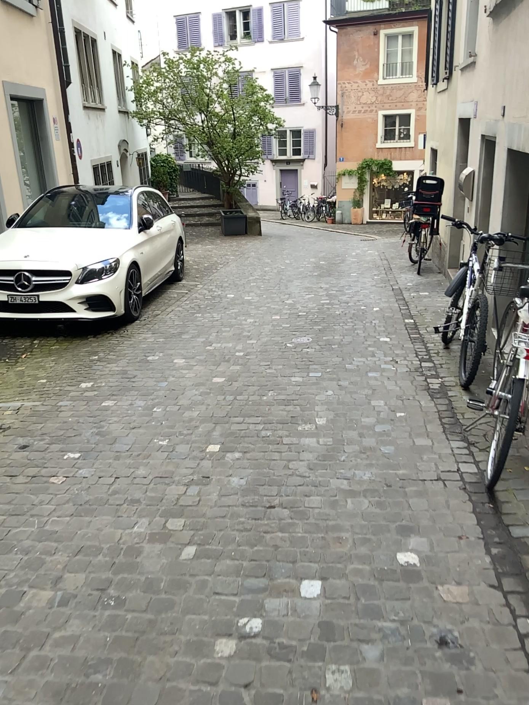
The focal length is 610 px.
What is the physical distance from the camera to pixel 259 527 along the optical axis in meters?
2.67

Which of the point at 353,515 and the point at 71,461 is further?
the point at 71,461

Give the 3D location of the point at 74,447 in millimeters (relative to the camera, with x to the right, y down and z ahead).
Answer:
(-1114, 555, 3561)

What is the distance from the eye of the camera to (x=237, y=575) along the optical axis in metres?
2.35

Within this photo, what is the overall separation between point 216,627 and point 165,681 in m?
0.26

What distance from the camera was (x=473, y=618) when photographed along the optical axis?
6.85 ft

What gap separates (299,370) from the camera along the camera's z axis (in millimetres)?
4685

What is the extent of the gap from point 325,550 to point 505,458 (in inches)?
40.6

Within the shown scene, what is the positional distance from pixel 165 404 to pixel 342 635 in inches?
94.4

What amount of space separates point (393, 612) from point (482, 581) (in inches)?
15.5

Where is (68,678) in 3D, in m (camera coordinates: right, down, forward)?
(-0.61, 1.01, 1.90)

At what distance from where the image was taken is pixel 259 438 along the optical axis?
11.7ft

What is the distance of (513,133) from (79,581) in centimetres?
395

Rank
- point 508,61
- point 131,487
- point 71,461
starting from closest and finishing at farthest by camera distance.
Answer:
point 131,487
point 71,461
point 508,61

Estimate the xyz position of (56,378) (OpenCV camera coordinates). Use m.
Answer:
(-1.65, 0.21, 4.84)

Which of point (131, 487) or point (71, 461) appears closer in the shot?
point (131, 487)

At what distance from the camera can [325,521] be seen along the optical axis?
2.70 meters

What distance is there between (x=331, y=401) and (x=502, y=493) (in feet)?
4.71

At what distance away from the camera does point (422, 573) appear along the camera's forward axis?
2336mm

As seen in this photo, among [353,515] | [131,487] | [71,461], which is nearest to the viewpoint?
[353,515]

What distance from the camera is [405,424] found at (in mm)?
3674

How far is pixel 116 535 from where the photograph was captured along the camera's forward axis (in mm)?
2654
